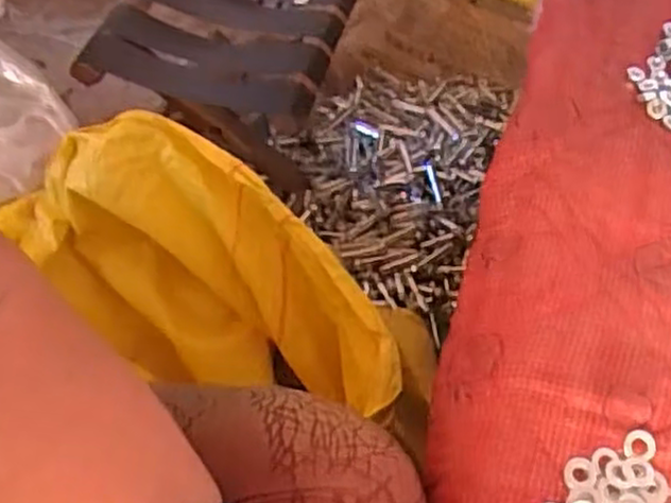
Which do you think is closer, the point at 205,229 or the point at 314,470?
the point at 314,470

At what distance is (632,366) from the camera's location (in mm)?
382

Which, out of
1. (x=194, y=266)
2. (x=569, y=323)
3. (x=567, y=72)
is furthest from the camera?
(x=194, y=266)

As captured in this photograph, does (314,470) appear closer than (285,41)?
Yes

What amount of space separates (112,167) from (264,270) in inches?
4.77

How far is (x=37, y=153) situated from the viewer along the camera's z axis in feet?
2.246

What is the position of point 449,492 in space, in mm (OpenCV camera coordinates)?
(57, 118, 373)

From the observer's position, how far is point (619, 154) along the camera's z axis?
1.541 ft

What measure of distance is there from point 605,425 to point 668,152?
0.202m

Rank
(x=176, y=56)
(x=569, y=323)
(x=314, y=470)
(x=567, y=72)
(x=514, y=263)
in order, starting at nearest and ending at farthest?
(x=314, y=470) < (x=569, y=323) < (x=514, y=263) < (x=567, y=72) < (x=176, y=56)

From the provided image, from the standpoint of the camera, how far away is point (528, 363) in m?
0.389

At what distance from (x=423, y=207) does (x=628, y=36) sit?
0.370 meters

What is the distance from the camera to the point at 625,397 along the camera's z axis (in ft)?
1.228

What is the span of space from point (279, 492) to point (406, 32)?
0.861m

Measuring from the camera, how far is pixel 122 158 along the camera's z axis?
53.0 centimetres

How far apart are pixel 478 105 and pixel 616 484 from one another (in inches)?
25.79

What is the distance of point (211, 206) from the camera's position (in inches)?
21.49

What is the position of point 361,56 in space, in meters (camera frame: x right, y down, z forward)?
(0.040, -0.271, 1.076)

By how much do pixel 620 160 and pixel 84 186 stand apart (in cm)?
34.9

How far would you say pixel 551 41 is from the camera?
0.532m

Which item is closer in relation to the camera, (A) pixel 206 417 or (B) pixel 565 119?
(A) pixel 206 417

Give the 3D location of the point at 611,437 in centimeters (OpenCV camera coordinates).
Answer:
(13.8, 9.4, 36.7)

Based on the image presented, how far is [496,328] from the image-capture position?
16.39 inches
